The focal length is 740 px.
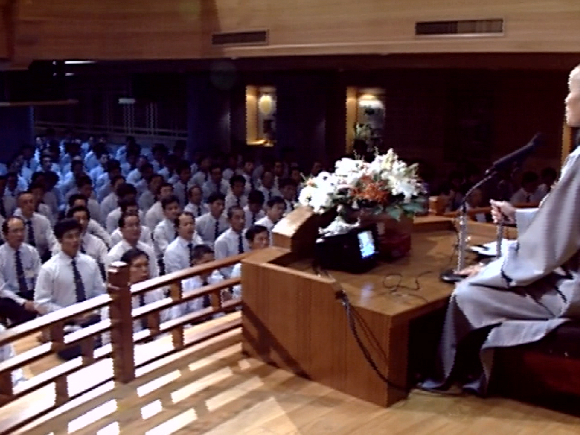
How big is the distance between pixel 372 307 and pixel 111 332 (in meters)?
1.23

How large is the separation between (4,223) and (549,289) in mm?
5270

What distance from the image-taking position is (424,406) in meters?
3.24

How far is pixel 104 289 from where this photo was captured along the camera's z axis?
18.8 feet

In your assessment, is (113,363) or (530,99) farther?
(530,99)

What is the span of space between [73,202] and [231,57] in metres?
2.16

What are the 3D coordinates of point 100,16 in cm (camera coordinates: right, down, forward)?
(-195, -207, 770)

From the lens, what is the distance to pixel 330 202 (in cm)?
373

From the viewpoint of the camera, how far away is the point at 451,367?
335 centimetres

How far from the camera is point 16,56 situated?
283 inches

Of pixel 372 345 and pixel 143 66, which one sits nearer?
pixel 372 345

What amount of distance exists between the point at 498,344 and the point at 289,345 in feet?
3.26

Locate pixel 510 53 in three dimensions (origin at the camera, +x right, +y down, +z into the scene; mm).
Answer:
(1656, -1233, 5574)

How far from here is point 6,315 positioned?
551cm

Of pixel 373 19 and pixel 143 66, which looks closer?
pixel 373 19

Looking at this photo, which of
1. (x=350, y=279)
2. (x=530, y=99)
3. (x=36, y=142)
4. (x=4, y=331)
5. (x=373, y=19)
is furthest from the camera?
(x=36, y=142)

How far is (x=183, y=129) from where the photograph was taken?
48.8 ft

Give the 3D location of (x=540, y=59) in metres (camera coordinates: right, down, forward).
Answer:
(2.20, -1.39, 6.50)

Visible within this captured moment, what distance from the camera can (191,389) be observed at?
3.49 m

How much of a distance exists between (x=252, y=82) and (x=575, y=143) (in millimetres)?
7664

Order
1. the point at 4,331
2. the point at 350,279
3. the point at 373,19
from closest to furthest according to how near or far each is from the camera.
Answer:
the point at 4,331
the point at 350,279
the point at 373,19

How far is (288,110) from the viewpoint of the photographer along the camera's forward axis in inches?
497

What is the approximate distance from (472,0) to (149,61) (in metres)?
6.22
